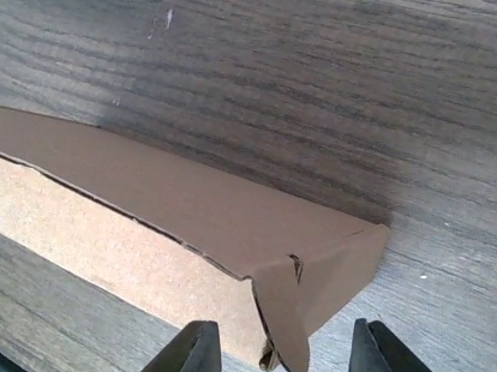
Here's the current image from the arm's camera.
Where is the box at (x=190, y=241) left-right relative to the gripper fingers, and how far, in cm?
Best guess: 2.3 centimetres left.
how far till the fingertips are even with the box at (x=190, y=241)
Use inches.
Looks like 1.0 inches.
